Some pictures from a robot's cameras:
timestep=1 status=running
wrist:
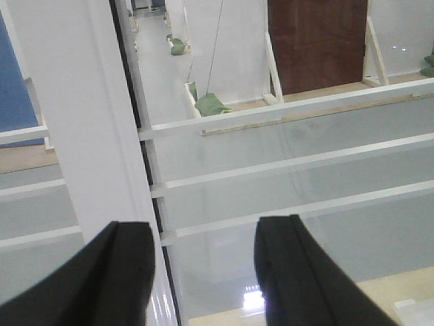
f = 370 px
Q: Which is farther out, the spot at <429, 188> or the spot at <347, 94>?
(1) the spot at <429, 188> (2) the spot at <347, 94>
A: (1) the spot at <429, 188>
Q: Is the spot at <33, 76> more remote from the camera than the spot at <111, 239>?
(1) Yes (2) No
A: (1) Yes
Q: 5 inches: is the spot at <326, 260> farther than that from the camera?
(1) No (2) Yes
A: (1) No
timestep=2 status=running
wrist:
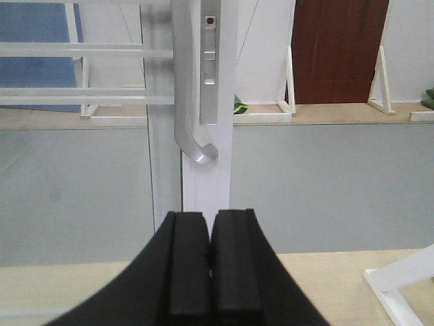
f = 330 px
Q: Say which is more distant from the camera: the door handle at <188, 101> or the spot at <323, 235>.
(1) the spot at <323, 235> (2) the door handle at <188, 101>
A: (1) the spot at <323, 235>
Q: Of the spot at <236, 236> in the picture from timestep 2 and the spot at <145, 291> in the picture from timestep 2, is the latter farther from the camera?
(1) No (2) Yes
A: (1) No
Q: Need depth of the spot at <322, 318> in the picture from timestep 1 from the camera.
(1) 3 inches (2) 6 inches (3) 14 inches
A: (1) 3 inches
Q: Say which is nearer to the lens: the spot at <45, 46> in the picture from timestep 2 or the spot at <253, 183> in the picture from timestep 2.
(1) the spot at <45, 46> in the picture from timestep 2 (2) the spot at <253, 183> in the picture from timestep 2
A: (1) the spot at <45, 46> in the picture from timestep 2
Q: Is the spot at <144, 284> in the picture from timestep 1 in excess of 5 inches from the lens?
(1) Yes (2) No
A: (2) No
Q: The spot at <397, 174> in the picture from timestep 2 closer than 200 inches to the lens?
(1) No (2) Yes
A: (2) Yes
